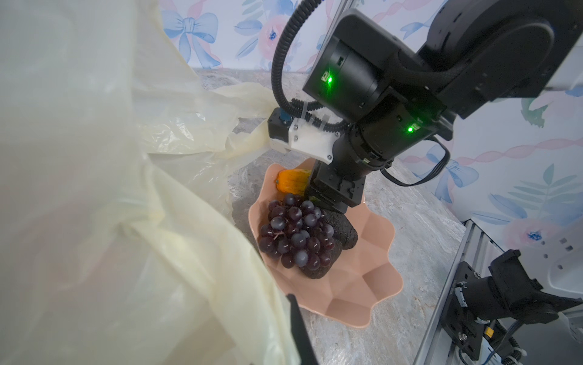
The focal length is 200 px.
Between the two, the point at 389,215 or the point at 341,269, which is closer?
the point at 341,269

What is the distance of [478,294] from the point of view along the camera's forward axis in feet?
1.238

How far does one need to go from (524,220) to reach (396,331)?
520 mm

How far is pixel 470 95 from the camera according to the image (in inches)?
5.69

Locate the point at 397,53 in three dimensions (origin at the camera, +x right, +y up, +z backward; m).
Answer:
(0.083, 0.094, -0.154)

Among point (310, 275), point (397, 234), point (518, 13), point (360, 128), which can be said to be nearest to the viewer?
point (518, 13)

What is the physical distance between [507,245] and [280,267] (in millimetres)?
704

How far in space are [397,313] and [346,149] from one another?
28.8cm

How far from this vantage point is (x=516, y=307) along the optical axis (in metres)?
0.327

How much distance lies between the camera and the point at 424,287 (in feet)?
1.311

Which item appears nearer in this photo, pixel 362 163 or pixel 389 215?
pixel 362 163

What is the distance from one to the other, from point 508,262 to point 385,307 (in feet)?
0.740

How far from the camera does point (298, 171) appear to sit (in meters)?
0.336

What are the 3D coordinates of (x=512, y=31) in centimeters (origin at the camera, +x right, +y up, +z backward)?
(13.0, 8.4, -11.8)

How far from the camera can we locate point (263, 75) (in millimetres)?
627

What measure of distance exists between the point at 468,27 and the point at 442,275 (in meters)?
0.467

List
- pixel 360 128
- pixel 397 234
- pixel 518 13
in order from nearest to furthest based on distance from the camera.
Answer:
1. pixel 518 13
2. pixel 360 128
3. pixel 397 234

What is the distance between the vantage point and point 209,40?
525 mm

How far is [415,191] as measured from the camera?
0.593 meters

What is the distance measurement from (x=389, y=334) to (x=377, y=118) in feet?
1.028

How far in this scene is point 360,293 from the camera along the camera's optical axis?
0.974ft

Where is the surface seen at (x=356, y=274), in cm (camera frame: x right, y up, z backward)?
(11.3, -13.4, -33.0)

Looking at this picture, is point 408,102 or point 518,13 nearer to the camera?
point 518,13
